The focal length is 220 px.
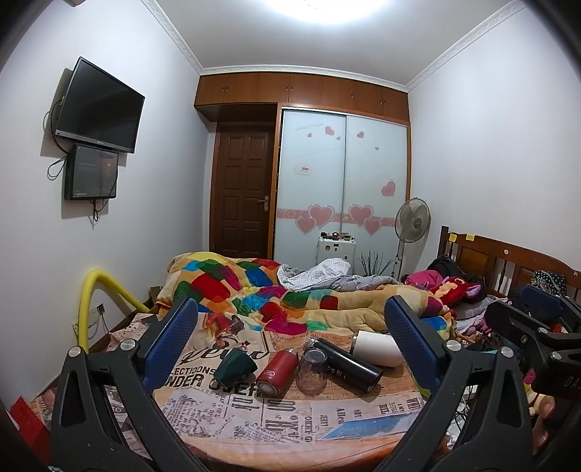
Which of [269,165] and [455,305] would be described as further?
[269,165]

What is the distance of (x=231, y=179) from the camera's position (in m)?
2.942

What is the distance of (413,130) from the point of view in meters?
2.145

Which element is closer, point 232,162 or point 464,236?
point 464,236

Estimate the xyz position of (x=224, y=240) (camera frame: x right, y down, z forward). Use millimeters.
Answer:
(-933, 90, 3070)

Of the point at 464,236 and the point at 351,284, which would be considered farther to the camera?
the point at 464,236

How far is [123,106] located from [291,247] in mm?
2077

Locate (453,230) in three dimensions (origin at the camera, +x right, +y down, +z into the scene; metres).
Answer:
(1.363, -0.031, 1.510)

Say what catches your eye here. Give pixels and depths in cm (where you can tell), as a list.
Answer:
- dark green cup (234, 367): 41.0 cm
- yellow rail (87, 293)
- newspaper-print cloth (276, 410): 34.9 cm
- clear glass (313, 367)
- white flask (376, 349): 46.4 cm
- red flask (278, 370): 40.8 cm

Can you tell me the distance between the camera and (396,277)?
84.63 inches

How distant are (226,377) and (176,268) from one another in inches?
32.20

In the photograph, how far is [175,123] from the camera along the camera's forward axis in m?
1.837

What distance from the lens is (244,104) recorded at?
219.5 centimetres

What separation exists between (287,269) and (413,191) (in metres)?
1.824

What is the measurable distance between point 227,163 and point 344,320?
2691 millimetres

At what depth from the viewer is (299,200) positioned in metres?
2.369

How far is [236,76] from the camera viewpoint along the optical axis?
2110 millimetres

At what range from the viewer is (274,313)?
0.889 metres
